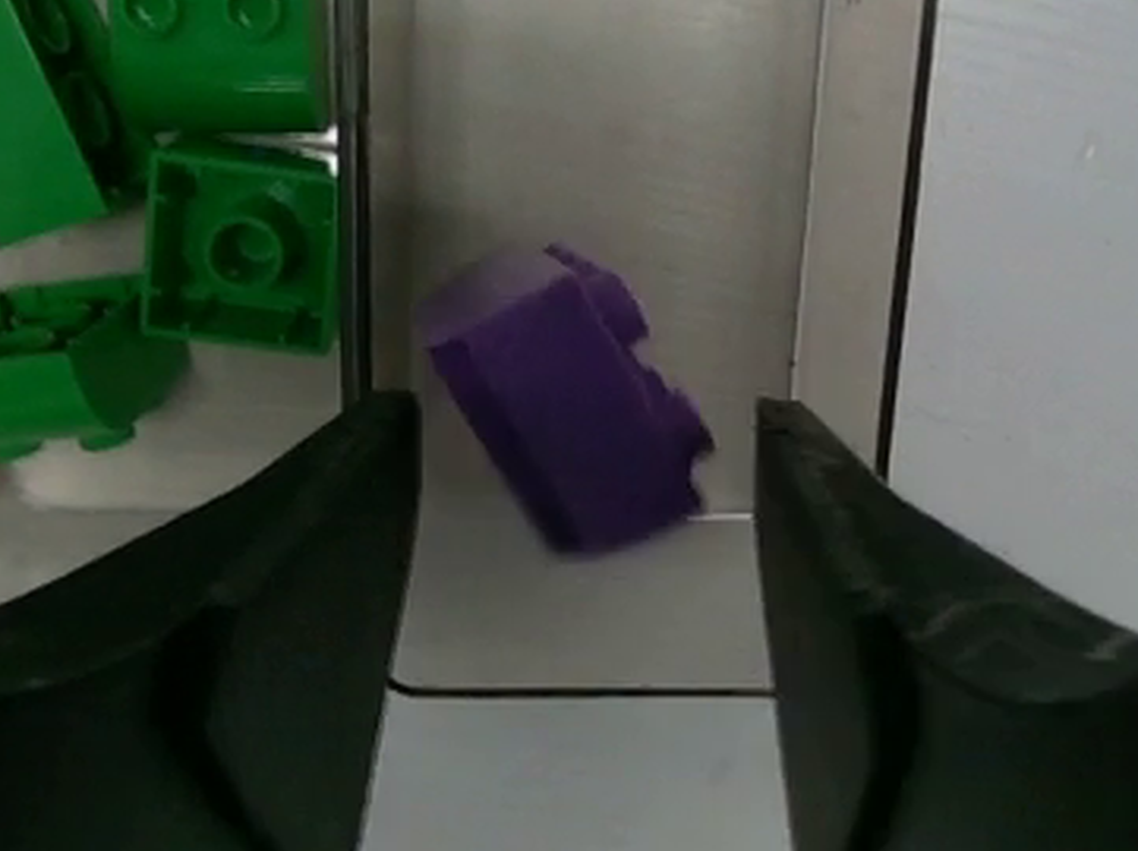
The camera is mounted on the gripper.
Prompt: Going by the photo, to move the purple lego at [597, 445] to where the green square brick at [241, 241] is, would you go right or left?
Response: Left.

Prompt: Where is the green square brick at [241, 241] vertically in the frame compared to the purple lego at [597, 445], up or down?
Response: Up.

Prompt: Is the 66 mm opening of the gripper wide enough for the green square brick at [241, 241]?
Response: Yes.

